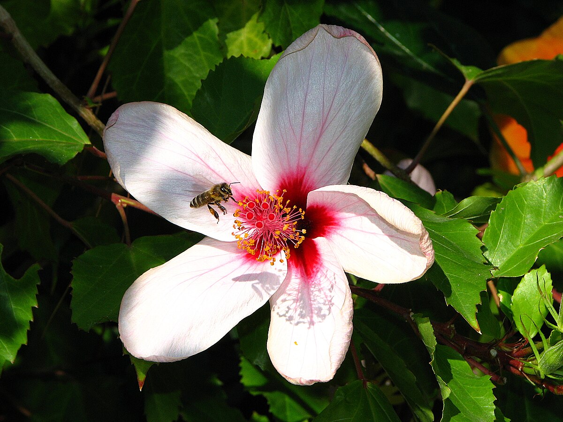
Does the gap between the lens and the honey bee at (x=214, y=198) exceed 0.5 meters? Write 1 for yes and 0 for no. 0
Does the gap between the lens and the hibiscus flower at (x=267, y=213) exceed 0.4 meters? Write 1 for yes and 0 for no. 0
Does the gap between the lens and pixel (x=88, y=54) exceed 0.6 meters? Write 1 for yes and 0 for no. 0
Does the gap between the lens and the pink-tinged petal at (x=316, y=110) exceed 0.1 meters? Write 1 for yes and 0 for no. 1
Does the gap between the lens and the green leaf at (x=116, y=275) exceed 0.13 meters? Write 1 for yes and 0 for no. 1
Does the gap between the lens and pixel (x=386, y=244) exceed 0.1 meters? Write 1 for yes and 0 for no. 1
